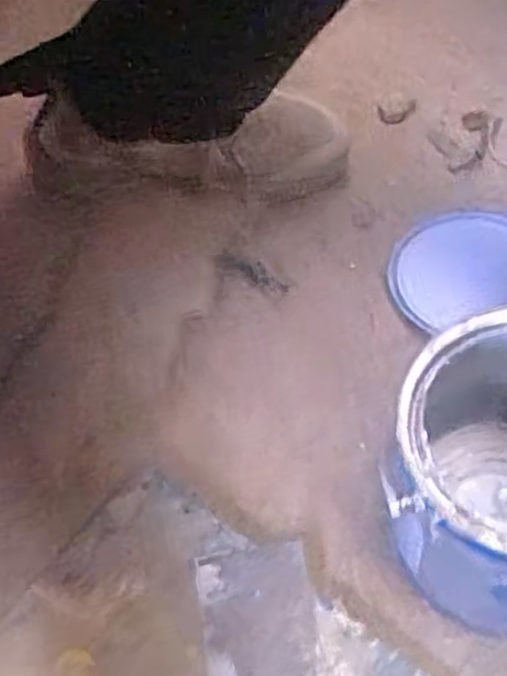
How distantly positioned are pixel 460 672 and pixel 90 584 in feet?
0.832

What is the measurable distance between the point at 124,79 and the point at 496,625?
0.467m

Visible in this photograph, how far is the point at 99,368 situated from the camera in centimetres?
62.1

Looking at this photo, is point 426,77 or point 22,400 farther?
point 426,77

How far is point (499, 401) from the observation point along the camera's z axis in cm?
56.2

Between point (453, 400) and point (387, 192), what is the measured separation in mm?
247

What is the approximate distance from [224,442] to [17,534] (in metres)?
0.163

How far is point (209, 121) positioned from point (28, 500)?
0.311 metres

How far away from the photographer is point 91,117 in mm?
619

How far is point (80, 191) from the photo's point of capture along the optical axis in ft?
2.283

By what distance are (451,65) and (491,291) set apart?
332mm

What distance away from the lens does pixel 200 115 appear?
58.3 centimetres

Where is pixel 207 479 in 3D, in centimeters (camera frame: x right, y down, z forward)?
(-3.4, 10.6, 57.2)

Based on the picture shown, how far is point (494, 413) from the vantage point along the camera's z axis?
566mm

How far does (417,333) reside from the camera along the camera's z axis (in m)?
0.634

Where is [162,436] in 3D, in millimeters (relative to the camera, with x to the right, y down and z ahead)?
(-69, 76, 589)

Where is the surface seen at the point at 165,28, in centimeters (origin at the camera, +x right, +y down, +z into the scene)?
(-6.2, -22.0, 56.0)

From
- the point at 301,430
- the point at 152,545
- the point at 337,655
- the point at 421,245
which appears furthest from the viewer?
the point at 421,245

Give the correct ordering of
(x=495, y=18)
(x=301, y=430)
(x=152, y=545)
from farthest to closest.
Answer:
(x=495, y=18) > (x=301, y=430) > (x=152, y=545)

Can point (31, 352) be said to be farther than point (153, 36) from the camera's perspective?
Yes

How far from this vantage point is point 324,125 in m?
0.703

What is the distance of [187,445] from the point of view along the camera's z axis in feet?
1.925

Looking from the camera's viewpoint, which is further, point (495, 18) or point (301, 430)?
point (495, 18)
